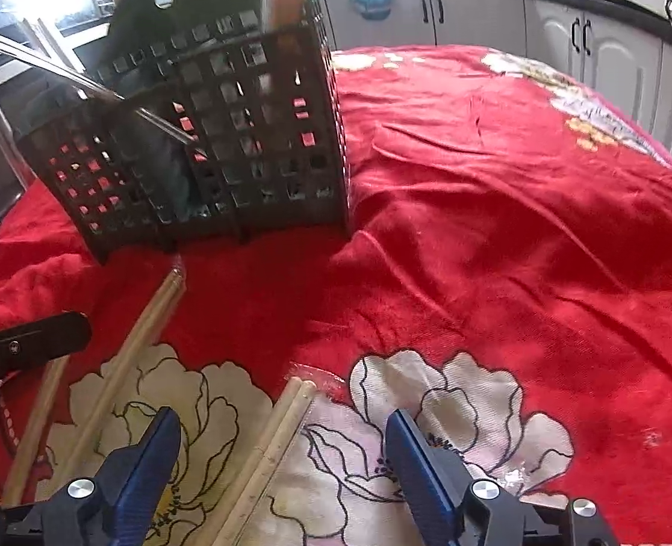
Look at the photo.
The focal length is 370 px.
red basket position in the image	not in view
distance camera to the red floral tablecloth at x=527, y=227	16.0 cm
